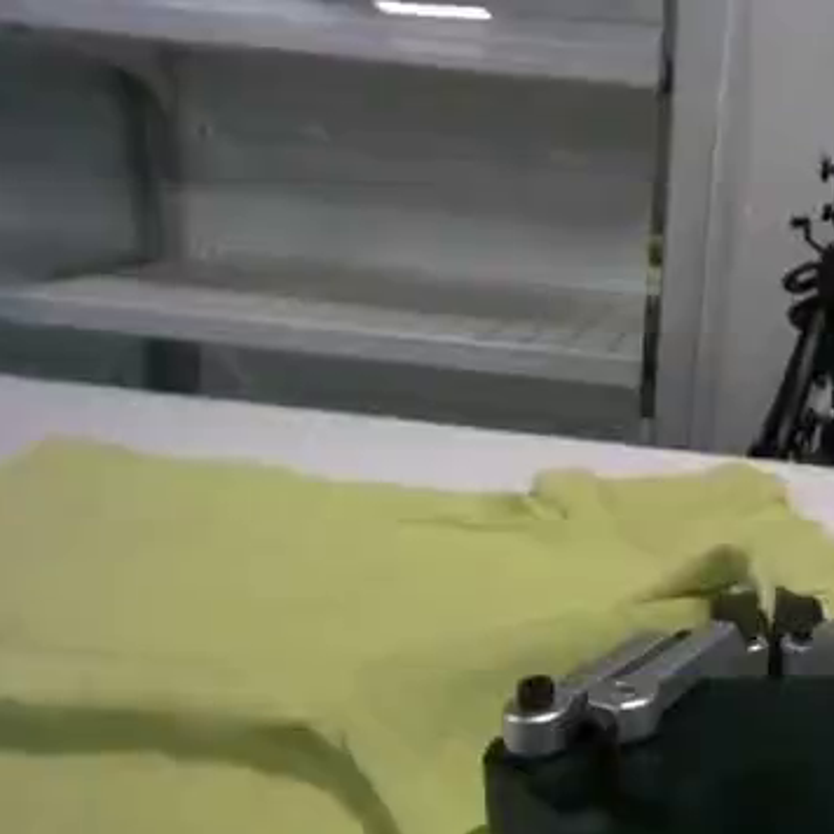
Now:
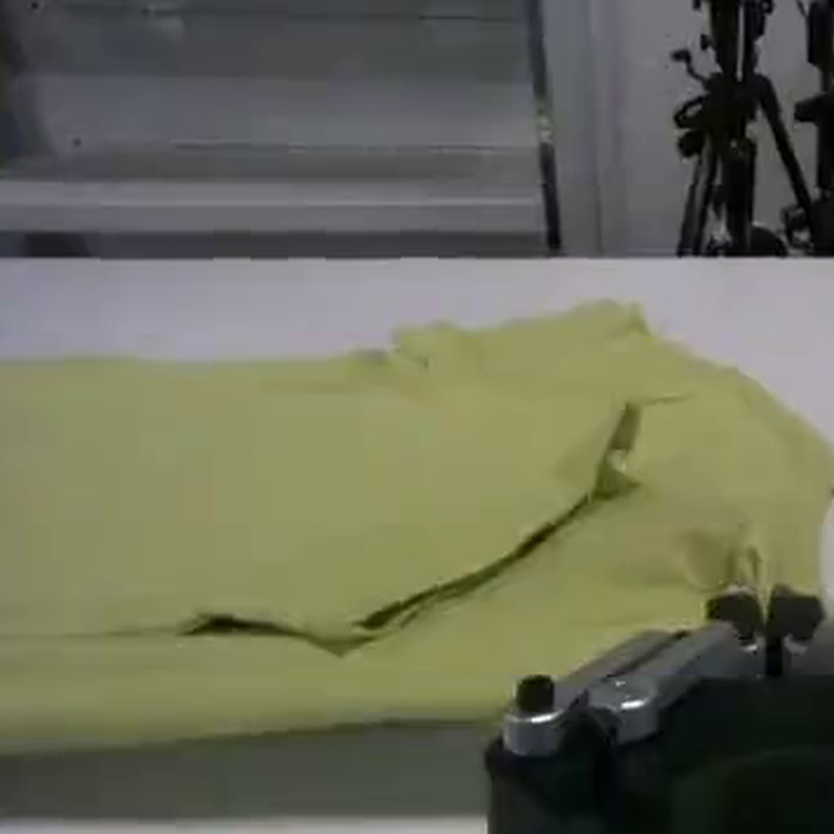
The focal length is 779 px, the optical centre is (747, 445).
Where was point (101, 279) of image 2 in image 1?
[150, 416]
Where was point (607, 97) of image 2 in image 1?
[720, 254]
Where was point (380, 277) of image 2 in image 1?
[447, 448]
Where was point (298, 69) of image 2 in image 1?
[427, 202]
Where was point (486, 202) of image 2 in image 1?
[583, 352]
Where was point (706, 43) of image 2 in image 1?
[828, 213]
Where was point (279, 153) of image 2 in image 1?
[393, 278]
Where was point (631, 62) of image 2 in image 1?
[748, 223]
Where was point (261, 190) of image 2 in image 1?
[364, 315]
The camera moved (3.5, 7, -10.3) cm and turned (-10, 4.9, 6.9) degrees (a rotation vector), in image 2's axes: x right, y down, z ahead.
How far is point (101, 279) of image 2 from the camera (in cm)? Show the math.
Match in image 1: (150, 416)
Lens distortion: too large to triangulate
Estimated depth ≈ 58.1 cm
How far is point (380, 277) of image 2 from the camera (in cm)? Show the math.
Match in image 1: (447, 448)
Lens distortion: small
Corrected for the turn = (447, 448) rotated by (10, -4.9, -6.9) degrees = (358, 351)
Parallax in y = 351 − 277 = 74 px
Pixels from centre = 351 − 445 = -94 px
Depth = (focal length × move down − pixels from centre × move ahead) ÷ parallax = (779 × 7 − (-94) × (-10.3)) ÷ 74 = (5453 − 968.2) ÷ 74 = 4484.8 ÷ 74 = 60.6 cm
